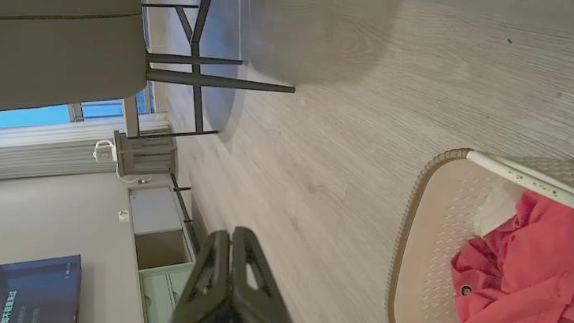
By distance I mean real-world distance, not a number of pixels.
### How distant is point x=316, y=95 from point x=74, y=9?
Estimated: 59.9 centimeters.

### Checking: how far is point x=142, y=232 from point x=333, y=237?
I'd say 177.4 centimeters.

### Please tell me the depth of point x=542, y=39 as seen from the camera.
Maybe 49.6 centimeters.

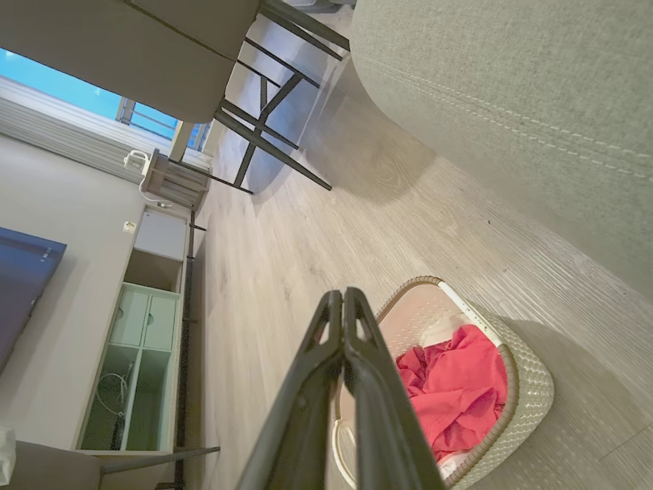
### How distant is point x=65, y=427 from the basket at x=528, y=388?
Estimated: 206.5 centimeters.

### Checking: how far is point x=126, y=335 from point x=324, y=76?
I'd say 156.3 centimeters.

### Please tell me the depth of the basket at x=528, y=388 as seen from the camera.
Maybe 33.2 centimeters.

